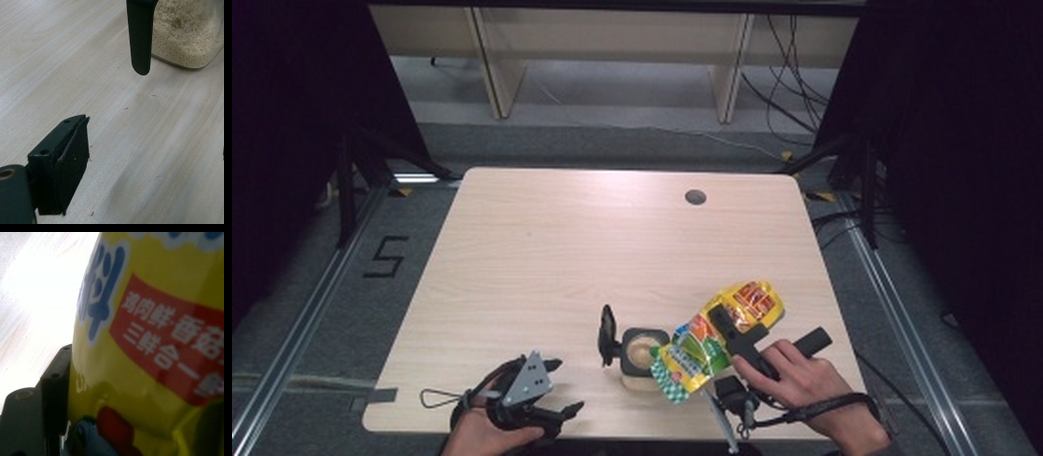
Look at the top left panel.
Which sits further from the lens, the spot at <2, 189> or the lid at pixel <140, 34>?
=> The lid at pixel <140, 34>
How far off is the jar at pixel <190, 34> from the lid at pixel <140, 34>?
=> 2.1 inches
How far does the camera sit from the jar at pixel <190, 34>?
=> 6.0 inches
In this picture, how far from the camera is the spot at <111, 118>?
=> 6.2 inches
